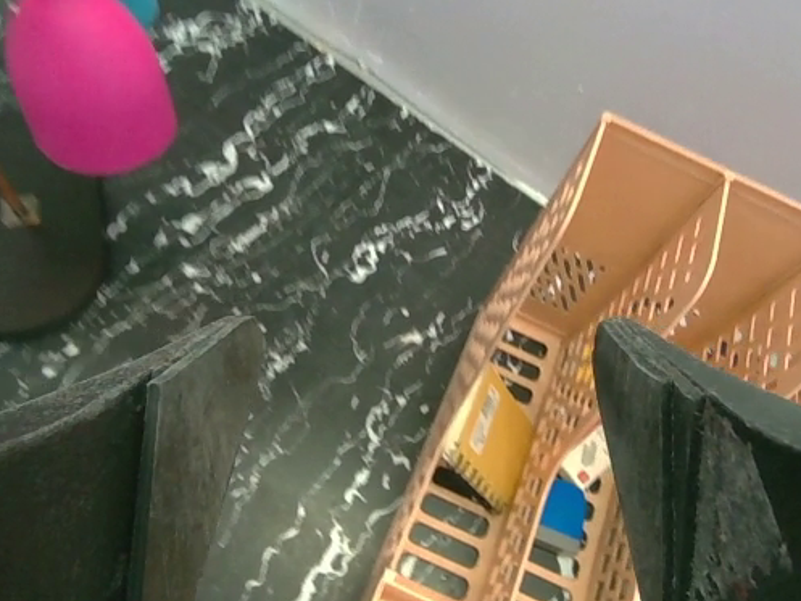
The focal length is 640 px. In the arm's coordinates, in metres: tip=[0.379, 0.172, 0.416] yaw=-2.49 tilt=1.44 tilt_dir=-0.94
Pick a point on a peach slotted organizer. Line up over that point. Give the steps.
Peach slotted organizer: at (653, 236)
Going straight down, the gripper lands at: (334, 550)
Offset right in the image ≈ 0.190 m
Offset up in the image ≈ 0.175 m
Image right, in the arm's axes = (cos(yaw), sin(yaw)) = (cos(-2.49), sin(-2.49)) = (-0.795, -0.606)
Image up, in the arm's axes = (-sin(yaw), cos(yaw)) = (0.606, -0.795)
Move = offset right * image right + offset up * image up = 0.190 * (-0.795, -0.606) + 0.175 * (0.606, -0.795) = (-0.045, -0.254) m
New position = tip + move = (0.379, 0.172) + (-0.045, -0.254) = (0.334, -0.082) m
Distance to move = sqrt((-0.045)^2 + (-0.254)^2) = 0.258 m
Lined up already (within 0.02 m)? 0.258 >= 0.02, so no
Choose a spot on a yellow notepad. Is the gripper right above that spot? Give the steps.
Yellow notepad: at (492, 429)
Going straight down, the gripper lands at: (334, 550)
Offset right in the image ≈ 0.109 m
Offset up in the image ≈ 0.079 m
Image right, in the arm's axes = (cos(yaw), sin(yaw)) = (cos(-2.49), sin(-2.49)) = (-0.795, -0.606)
Image up, in the arm's axes = (-sin(yaw), cos(yaw)) = (0.606, -0.795)
Move = offset right * image right + offset up * image up = 0.109 * (-0.795, -0.606) + 0.079 * (0.606, -0.795) = (-0.039, -0.129) m
New position = tip + move = (0.379, 0.172) + (-0.039, -0.129) = (0.340, 0.043) m
Distance to move = sqrt((-0.039)^2 + (-0.129)^2) = 0.135 m
Lined up (within 0.02 m)? 0.135 >= 0.02, so no
